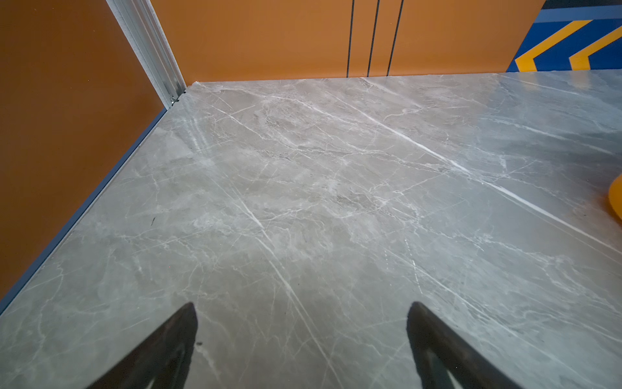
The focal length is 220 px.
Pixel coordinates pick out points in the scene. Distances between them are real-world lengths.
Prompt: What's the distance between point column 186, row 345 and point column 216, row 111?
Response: about 31.9 cm

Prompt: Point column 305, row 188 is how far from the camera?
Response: about 22.7 cm

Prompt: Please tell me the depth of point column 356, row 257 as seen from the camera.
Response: about 17.7 cm

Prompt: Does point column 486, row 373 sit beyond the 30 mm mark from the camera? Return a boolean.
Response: true

